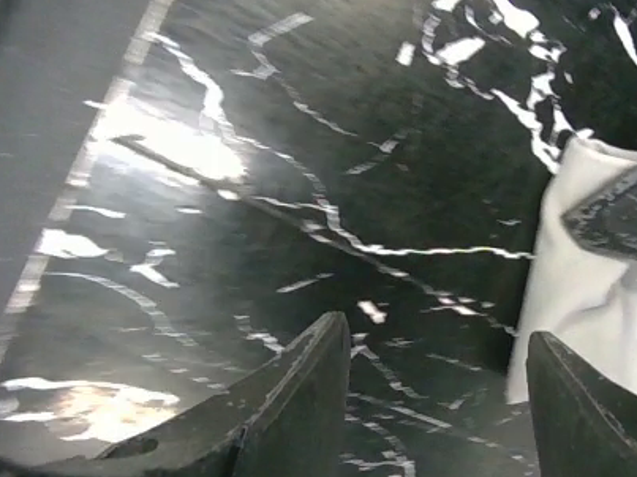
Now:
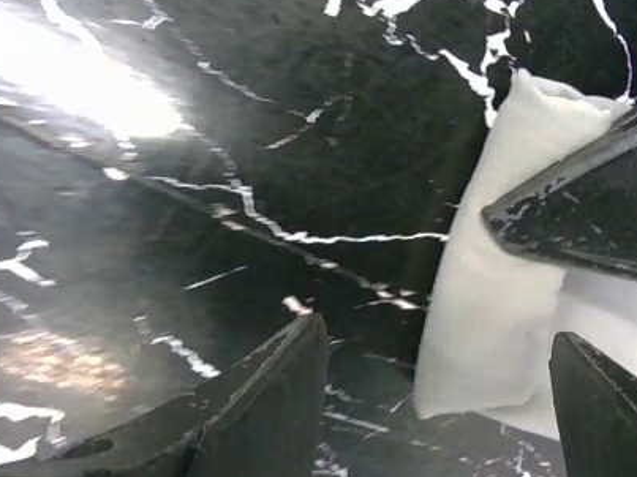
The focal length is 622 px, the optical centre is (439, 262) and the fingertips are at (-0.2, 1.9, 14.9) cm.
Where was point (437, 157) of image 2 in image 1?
[491, 181]
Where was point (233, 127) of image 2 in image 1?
[323, 156]
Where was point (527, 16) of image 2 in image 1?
[568, 61]
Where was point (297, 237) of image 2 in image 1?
[373, 249]
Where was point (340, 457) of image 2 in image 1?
[408, 449]
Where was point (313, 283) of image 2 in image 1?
[386, 289]
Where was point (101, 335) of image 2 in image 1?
[211, 331]
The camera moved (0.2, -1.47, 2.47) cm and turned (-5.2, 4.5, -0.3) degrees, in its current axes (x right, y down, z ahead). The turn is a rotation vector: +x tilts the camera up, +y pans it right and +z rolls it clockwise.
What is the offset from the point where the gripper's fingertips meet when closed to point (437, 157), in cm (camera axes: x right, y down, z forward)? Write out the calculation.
Match in image 1: (491, 181)
Lens distortion: small
With the camera's turn undone = (491, 181) rotated by (5.2, -4.5, 0.3) degrees = (443, 123)
Parallax in y = 123 - 157 = -34 px
Pixels from centre = 123 - 262 = -139 px
Depth = (focal length × move down - pixels from centre × move ahead) / parallax = (622 × (-1.47) - (-139) × 2.47) / (-34) = (-914.34 - (-343.33)) / (-34) = -571.01 / (-34) = 16.8 cm
Right of the camera = (x - centre x) × depth / focal length = (437 - 439) × 16.8 / 622 = -0.1 cm
Down from the camera = (y - centre y) × depth / focal length = (157 - 262) × 16.8 / 622 = -2.8 cm
Offset = (right, down, depth) - fingertips = (-0.1, -2.8, 16.8) - (-0.2, 1.9, 14.9) = (0.1, -4.7, 1.9) cm
Is that point where the fingertips would close? no
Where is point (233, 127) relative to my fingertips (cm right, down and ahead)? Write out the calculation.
Match in image 1: (323, 156)
Lens distortion: small
With the camera's turn undone = (323, 156) rotated by (5.2, -4.5, 0.3) degrees = (269, 94)
Parallax in x = 269 - 233 = 36 px
Pixels from centre = 269 - 439 = -170 px
Depth = (focal length × move right - pixels from centre × move ahead) / parallax = (622 × 0.2 - (-170) × 2.47) / 36 = (124.4 - (-419.9)) / 36 = 544.3 / 36 = 15.1 cm
Right of the camera = (x - centre x) × depth / focal length = (233 - 439) × 15.1 / 622 = -5.0 cm
Down from the camera = (y - centre y) × depth / focal length = (127 - 262) × 15.1 / 622 = -3.3 cm
Offset = (right, down, depth) - fingertips = (-5.0, -3.3, 15.1) - (-0.2, 1.9, 14.9) = (-4.8, -5.2, 0.2) cm
Is that point where the fingertips would close? no
